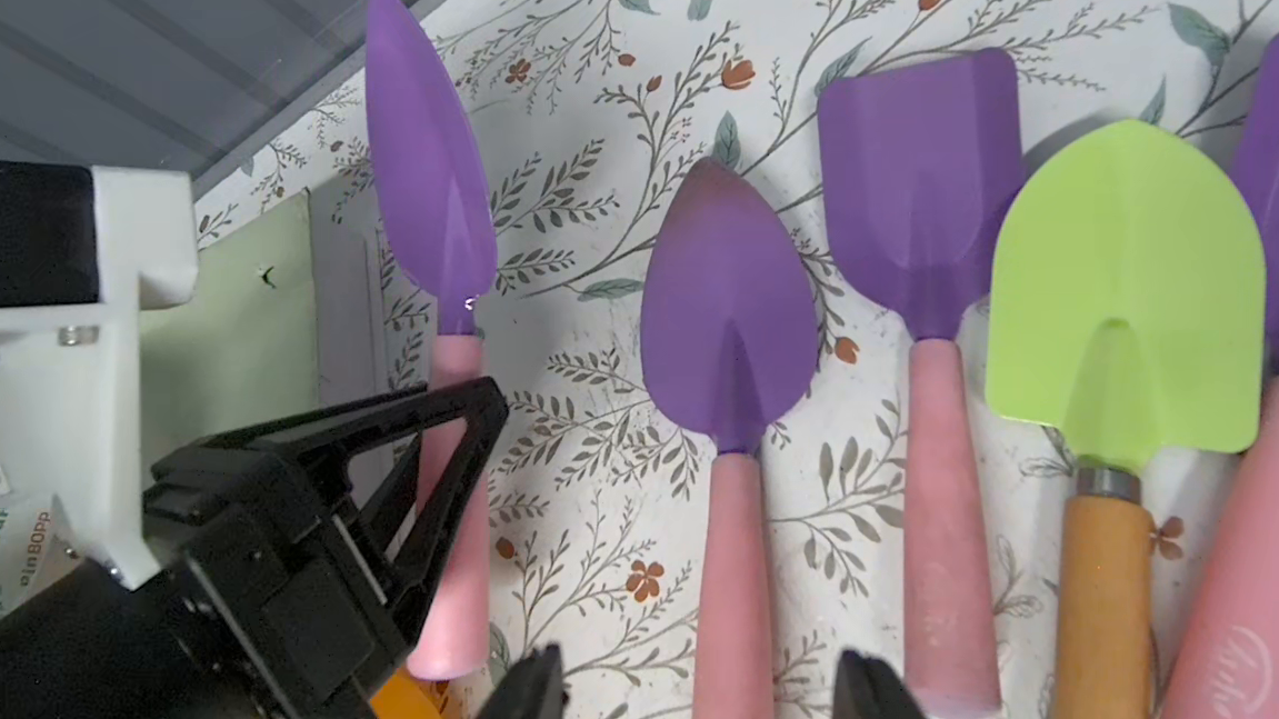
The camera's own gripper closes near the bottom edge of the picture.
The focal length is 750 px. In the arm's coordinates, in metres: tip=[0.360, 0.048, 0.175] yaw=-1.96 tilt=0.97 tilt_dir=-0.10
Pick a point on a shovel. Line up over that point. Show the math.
Shovel: pixel (1128, 282)
Going straight down, the gripper lands at: (912, 678)
Error right in the image ≈ 0.082 m
Error up in the image ≈ 0.106 m
Image right, in the arm's axes = (cos(yaw), sin(yaw)) = (cos(-1.96), sin(-1.96)) = (-0.379, -0.925)
Image up, in the arm's axes = (-sin(yaw), cos(yaw)) = (0.925, -0.379)
Move = error right × image right + error up × image up = 0.082 × (-0.379, -0.925) + 0.106 × (0.925, -0.379) = (0.067, -0.116) m
Goal = tip + move = (0.360, 0.048) + (0.067, -0.116) = (0.427, -0.068) m
Distance to move = √(0.067² + (-0.116)²) = 0.134 m
Lined up before the move (within 0.02 m)? 0.134 ≥ 0.02, so no
